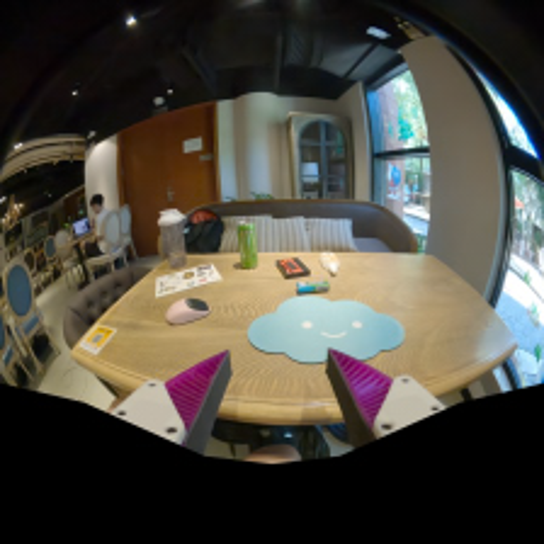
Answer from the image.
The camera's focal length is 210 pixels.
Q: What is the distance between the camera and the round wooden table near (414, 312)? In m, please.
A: That's 0.416 meters.
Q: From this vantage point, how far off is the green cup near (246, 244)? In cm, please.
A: Somewhere near 66.1 centimeters.
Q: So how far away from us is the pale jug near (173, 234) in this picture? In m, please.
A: Close to 0.692 meters.
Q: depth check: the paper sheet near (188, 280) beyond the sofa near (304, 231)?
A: nope
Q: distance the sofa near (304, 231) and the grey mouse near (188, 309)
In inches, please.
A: My estimate is 46.5 inches.
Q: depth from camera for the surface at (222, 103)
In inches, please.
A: I'd say 95.5 inches.
